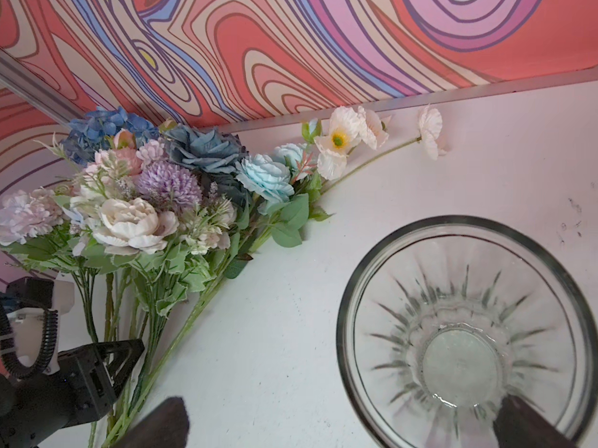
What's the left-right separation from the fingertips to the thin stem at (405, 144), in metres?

Approximately 0.092 m right.

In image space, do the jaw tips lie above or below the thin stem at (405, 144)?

In the picture, the jaw tips are below the thin stem at (405, 144).

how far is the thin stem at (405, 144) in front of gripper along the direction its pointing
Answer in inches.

Roughly 14.8 in.

